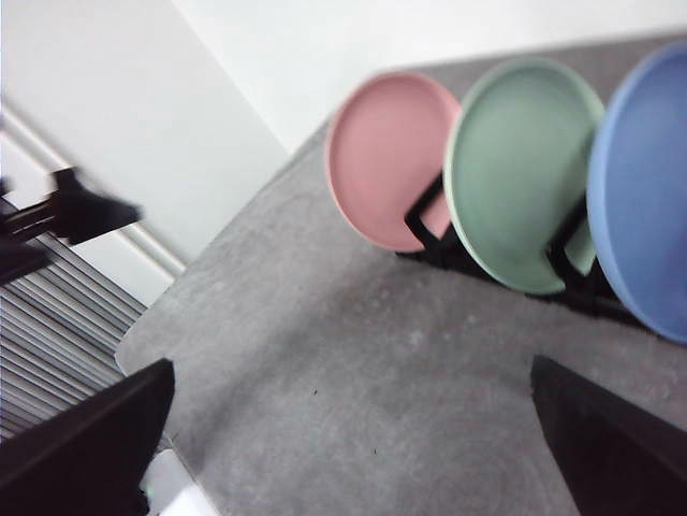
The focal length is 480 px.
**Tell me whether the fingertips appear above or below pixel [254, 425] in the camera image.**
above

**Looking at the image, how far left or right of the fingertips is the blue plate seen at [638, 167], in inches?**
right by 7.5 in

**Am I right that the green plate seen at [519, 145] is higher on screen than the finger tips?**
yes

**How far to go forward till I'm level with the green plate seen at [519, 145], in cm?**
approx. 32.3 cm

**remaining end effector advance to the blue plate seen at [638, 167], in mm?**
approx. 222 mm

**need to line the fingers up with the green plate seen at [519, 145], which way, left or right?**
right

